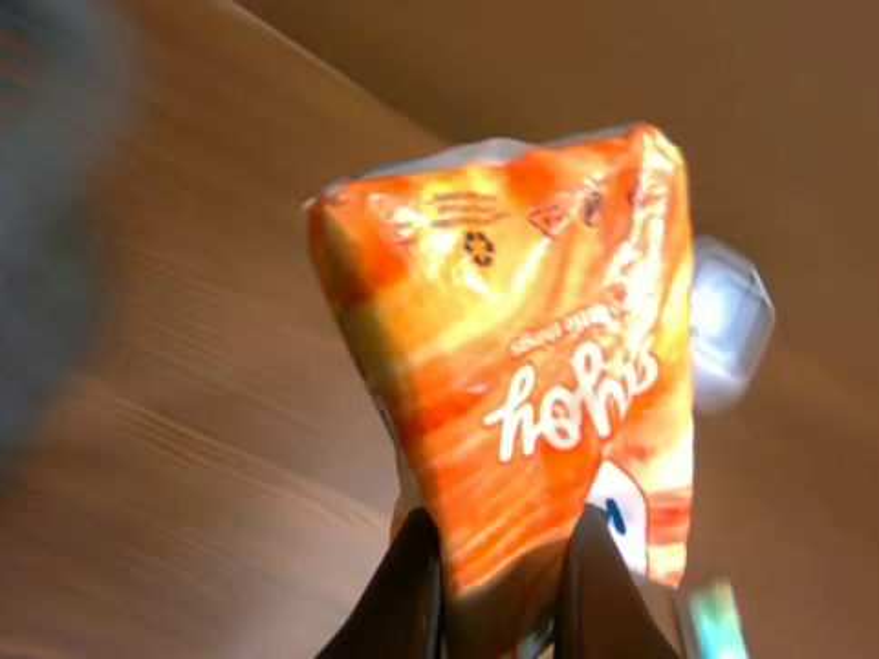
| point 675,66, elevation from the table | 19.5 centimetres |
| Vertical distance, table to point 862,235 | 16.3 centimetres |
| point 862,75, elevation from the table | 27.4 centimetres |
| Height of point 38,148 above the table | 0.0 centimetres |
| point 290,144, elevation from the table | 0.0 centimetres |
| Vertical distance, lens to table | 50.0 centimetres |
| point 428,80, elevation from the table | 3.3 centimetres |
